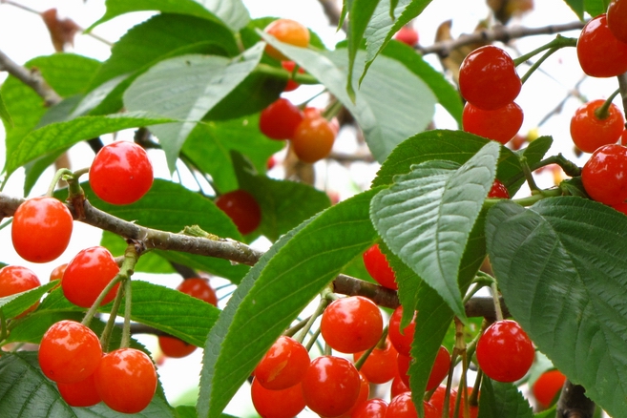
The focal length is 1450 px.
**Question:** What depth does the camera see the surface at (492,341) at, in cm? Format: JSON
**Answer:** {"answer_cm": 40.1}

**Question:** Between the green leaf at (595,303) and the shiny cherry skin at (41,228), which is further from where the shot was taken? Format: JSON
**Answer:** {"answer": "shiny cherry skin"}

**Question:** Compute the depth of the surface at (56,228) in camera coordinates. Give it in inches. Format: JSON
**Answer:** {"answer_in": 16.9}

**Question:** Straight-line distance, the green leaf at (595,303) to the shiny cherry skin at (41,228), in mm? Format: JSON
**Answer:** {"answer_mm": 171}

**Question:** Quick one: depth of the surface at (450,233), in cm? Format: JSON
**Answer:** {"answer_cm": 31.9}

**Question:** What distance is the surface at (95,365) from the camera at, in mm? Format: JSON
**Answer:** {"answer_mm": 427}

